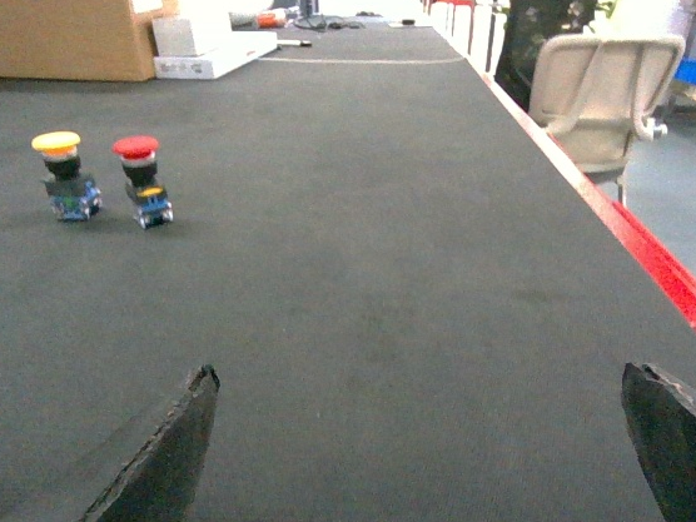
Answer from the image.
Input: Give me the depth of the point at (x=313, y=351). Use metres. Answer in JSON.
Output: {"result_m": 0.335}
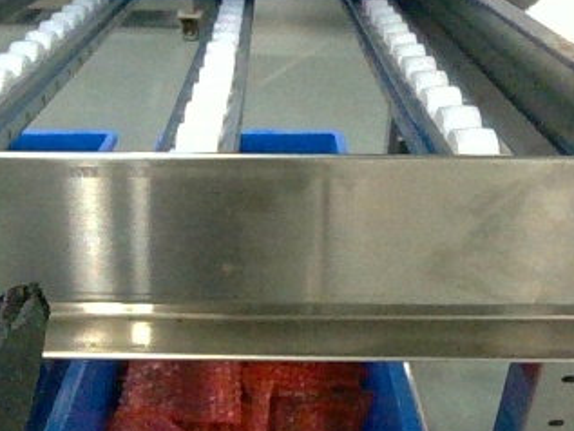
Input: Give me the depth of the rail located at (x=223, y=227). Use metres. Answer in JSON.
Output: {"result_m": 0.292}
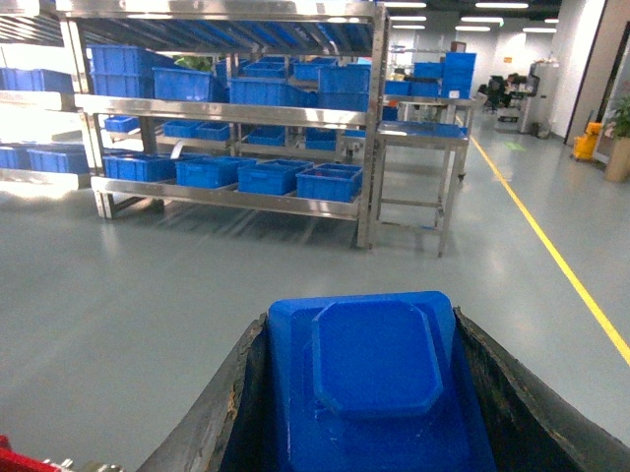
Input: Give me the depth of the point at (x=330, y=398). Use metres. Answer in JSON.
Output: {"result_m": 0.072}
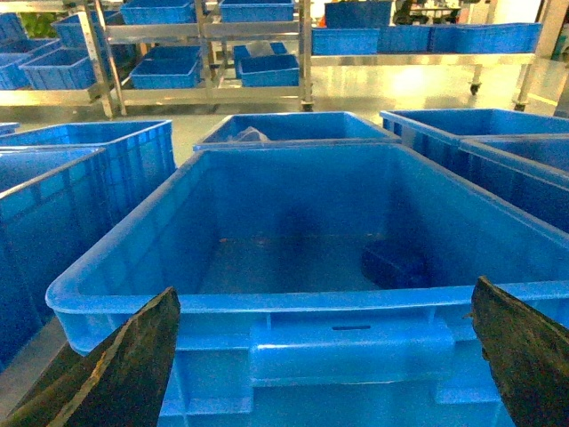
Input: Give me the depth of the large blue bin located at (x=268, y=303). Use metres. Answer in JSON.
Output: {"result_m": 0.172}
